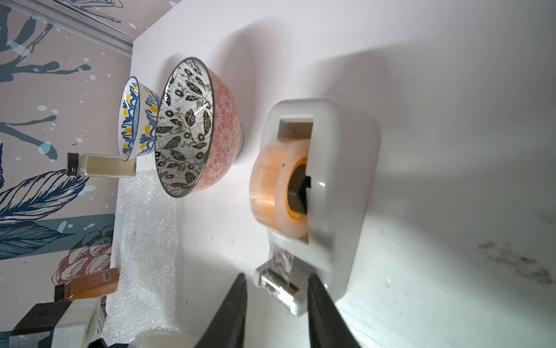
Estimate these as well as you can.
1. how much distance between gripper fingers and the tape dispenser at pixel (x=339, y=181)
Roughly 56 millimetres.
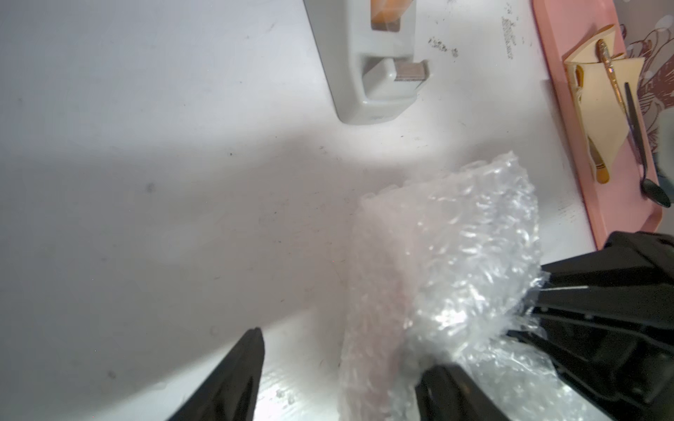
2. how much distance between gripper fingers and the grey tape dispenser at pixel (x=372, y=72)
Roughly 124 millimetres.
